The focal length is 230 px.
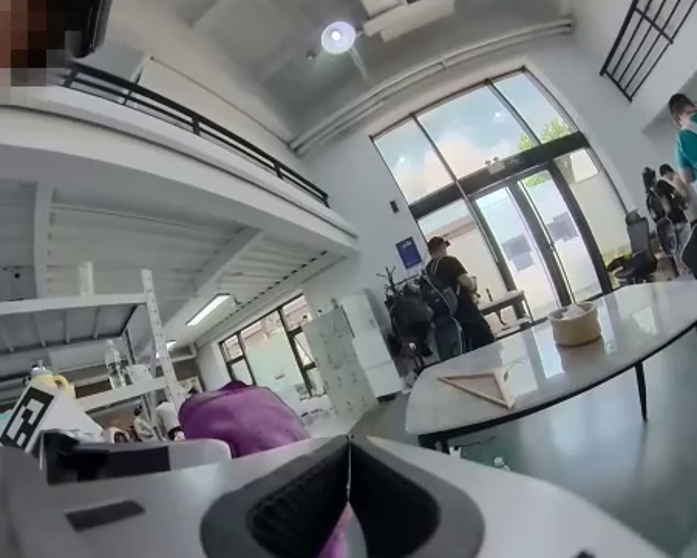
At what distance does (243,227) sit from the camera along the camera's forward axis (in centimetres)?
260.1

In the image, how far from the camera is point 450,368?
0.925 meters

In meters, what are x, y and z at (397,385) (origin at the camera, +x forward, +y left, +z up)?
(3.178, -0.744, -1.564)

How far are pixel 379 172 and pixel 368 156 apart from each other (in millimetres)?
417

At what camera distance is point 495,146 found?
359.8 centimetres

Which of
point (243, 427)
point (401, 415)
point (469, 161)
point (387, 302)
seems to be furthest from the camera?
point (469, 161)

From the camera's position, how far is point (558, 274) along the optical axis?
9.851 feet

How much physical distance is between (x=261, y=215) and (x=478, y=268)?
329.5 centimetres

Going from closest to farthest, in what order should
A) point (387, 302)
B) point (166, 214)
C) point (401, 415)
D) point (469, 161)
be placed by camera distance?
point (166, 214) < point (401, 415) < point (387, 302) < point (469, 161)

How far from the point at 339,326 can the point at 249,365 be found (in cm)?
301.2

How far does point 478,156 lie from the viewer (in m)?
3.716

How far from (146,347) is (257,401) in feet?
19.874

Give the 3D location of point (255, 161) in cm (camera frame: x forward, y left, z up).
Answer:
(301.0, 124.0, 163.0)

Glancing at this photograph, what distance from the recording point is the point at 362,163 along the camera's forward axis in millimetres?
4288

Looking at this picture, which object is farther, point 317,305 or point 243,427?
point 317,305

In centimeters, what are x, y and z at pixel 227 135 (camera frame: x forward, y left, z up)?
(255.8, 144.2, 180.4)

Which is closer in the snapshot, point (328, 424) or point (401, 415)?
point (401, 415)

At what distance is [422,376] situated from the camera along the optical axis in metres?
0.984

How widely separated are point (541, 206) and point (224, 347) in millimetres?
7177

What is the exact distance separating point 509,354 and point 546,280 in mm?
3475

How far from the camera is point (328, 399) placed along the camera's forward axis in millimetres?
4130

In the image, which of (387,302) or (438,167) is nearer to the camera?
(387,302)

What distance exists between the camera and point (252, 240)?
253.9 centimetres
